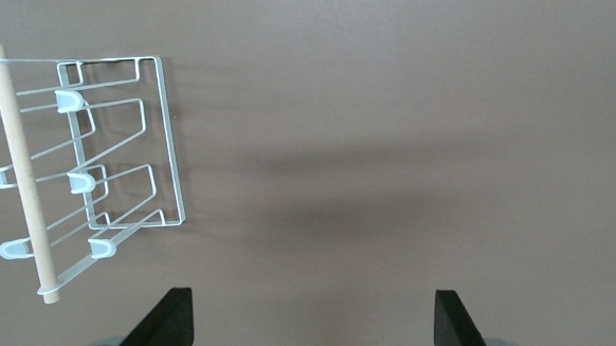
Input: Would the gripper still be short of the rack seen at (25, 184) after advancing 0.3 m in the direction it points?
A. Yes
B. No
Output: B
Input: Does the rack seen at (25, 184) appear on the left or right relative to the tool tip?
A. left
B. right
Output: A
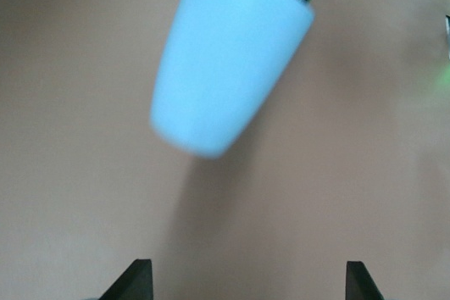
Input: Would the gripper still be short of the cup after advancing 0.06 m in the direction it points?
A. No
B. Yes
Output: B
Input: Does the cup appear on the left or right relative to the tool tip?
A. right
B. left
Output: B
